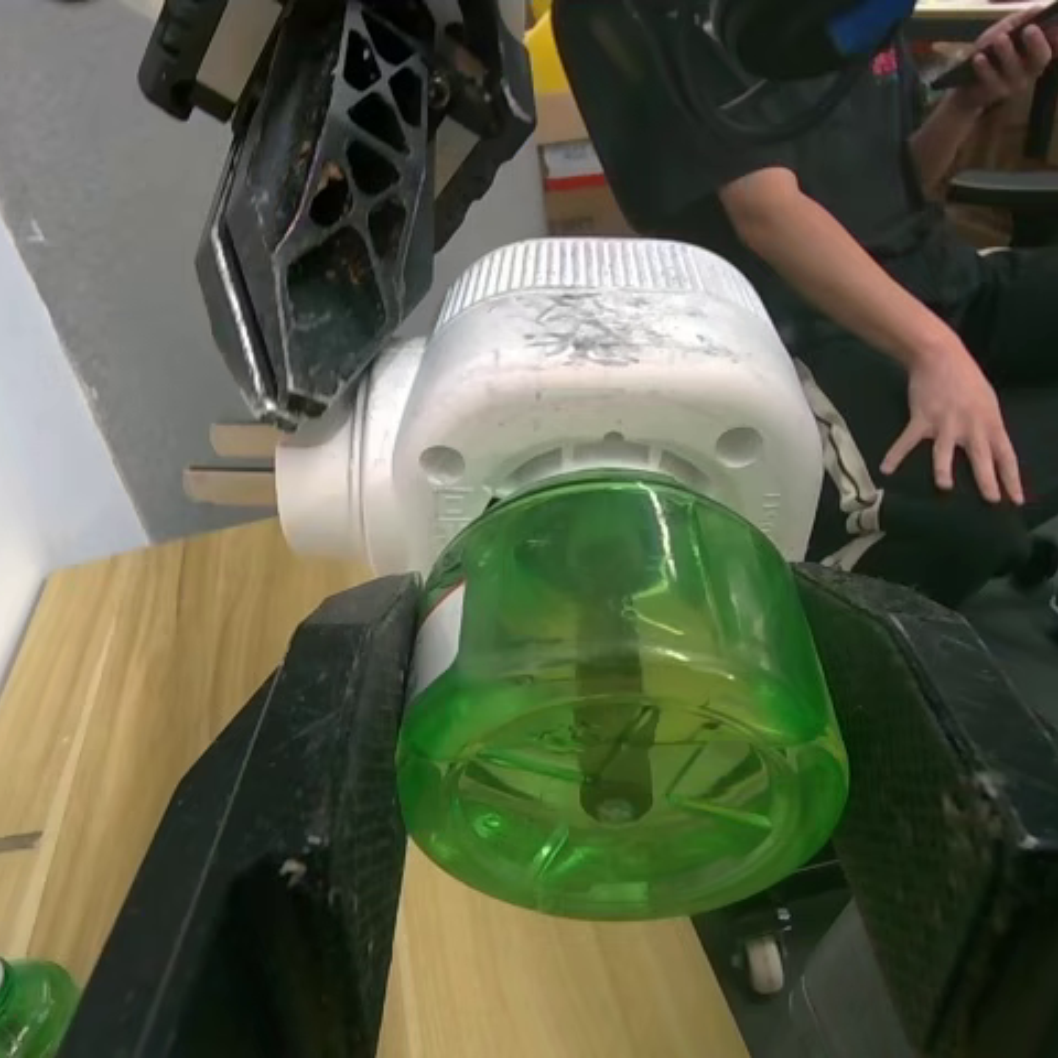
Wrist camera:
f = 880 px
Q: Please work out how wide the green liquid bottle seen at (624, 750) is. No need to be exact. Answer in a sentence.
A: Edge to edge, the green liquid bottle seen at (624, 750) spans 4 cm.
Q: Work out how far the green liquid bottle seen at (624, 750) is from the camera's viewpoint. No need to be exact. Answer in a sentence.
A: Relative to the camera, the green liquid bottle seen at (624, 750) sits at a depth of 7 cm.
